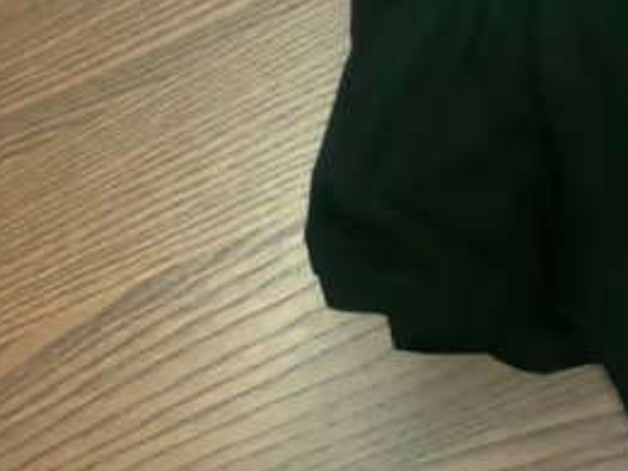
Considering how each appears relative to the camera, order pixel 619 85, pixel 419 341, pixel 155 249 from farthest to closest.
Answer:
pixel 155 249 > pixel 419 341 > pixel 619 85

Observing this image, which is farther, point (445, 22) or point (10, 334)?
point (10, 334)

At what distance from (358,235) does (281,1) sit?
0.11 m

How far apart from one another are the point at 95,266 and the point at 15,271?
4.3 cm

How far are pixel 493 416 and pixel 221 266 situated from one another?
13.2 centimetres

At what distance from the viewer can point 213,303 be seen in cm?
35.6

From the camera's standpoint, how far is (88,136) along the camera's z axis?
360 millimetres

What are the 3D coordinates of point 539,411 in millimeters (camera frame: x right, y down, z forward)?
(90, 73, 339)

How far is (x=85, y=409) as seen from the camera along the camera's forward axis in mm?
368

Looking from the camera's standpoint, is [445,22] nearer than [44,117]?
Yes

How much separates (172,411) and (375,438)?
0.306 feet

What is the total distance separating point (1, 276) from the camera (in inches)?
14.58

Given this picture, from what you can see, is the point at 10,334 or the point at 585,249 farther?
the point at 10,334

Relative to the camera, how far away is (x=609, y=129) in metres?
0.31

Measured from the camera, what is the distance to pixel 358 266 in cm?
33.1

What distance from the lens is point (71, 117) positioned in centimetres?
36.1

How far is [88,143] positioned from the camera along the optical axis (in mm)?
360

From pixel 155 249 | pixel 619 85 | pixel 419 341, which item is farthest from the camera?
pixel 155 249

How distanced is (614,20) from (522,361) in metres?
0.13

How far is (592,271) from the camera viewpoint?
311 millimetres

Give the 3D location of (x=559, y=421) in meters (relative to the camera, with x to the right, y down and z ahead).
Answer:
(0.098, 0.076, 0.338)

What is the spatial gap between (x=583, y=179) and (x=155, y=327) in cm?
18.9

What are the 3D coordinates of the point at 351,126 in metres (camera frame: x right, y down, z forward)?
(0.014, -0.044, 0.332)
